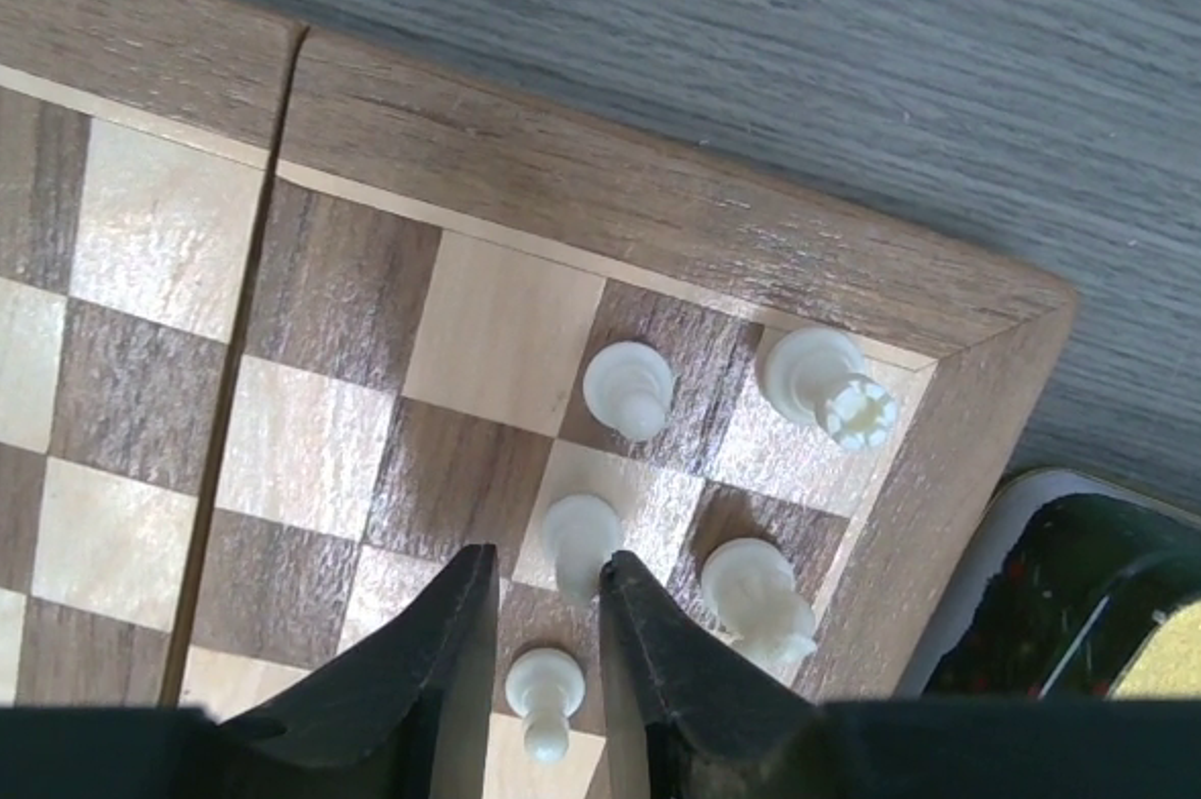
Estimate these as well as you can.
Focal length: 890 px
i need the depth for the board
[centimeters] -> 16.2
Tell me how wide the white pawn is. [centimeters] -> 1.4
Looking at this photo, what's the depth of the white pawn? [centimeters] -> 17.3
